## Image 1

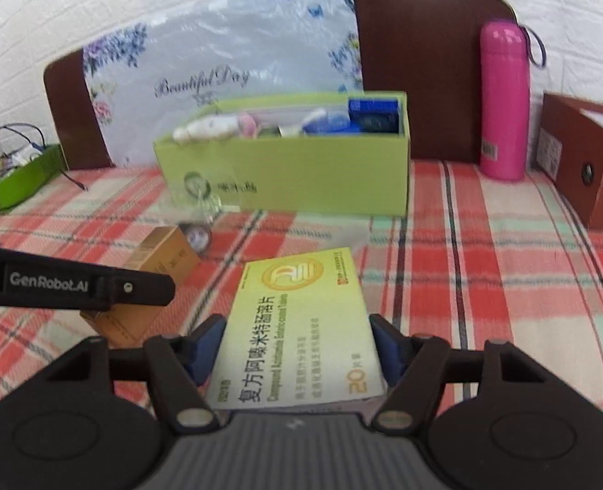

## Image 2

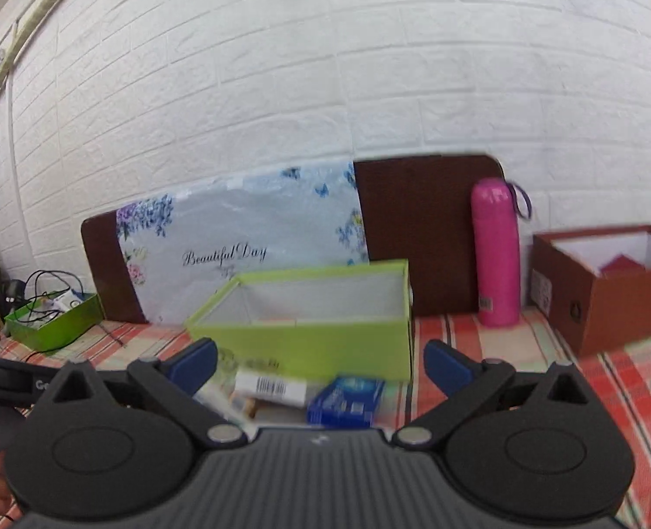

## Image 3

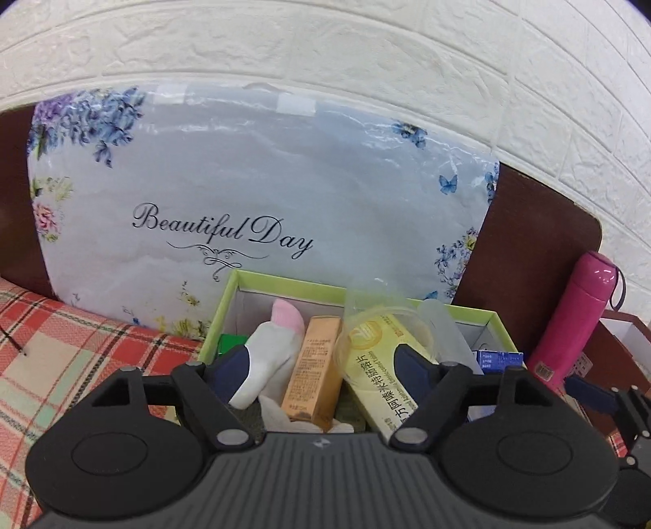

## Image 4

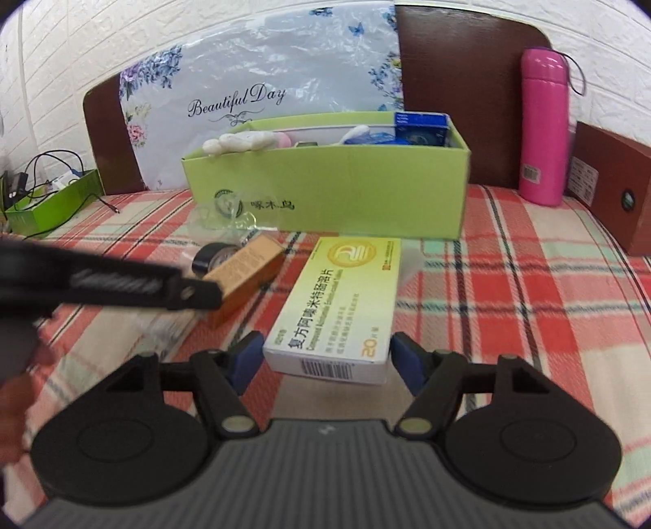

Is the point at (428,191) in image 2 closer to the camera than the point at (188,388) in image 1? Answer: No
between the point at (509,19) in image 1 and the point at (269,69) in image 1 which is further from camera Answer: The point at (269,69) in image 1
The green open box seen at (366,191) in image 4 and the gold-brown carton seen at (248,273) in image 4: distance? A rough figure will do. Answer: 12 cm
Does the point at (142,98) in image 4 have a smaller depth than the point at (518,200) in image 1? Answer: No
